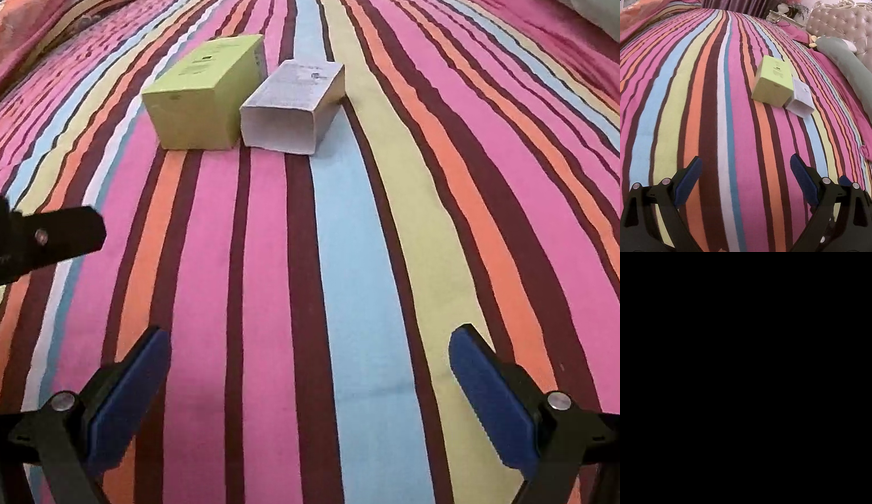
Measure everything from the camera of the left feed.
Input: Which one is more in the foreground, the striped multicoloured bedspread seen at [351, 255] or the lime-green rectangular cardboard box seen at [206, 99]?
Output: The striped multicoloured bedspread is closer to the camera.
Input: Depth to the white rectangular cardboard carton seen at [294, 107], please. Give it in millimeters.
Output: Roughly 184 millimeters from the viewpoint.
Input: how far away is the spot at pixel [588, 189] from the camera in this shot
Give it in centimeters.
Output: Somewhere near 17.4 centimeters.
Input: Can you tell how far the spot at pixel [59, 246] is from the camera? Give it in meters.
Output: I'd estimate 0.085 meters.
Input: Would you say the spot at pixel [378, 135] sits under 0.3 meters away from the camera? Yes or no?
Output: Yes.
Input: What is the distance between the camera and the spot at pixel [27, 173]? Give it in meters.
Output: The depth is 0.232 meters.
